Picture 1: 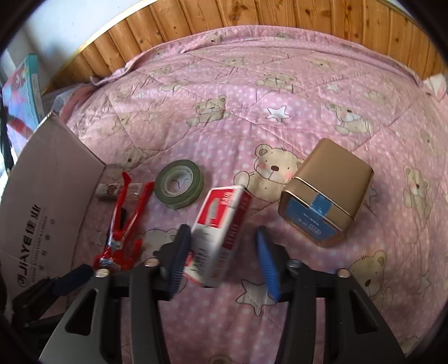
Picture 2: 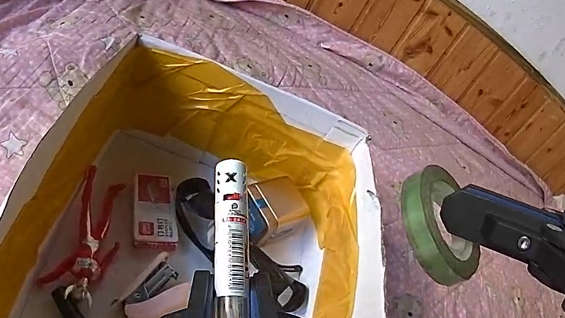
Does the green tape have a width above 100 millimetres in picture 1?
nope

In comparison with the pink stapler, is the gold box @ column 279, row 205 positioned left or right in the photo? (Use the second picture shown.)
right

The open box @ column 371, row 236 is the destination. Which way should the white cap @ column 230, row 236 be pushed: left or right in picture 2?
right

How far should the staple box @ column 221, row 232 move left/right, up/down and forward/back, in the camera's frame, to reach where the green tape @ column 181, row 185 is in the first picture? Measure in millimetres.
38 millimetres to the left, 29 millimetres up and 59 millimetres forward

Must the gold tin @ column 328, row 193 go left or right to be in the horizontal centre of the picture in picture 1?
left

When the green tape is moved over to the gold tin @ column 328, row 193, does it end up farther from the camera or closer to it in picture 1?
closer

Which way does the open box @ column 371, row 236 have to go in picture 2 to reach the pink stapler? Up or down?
down

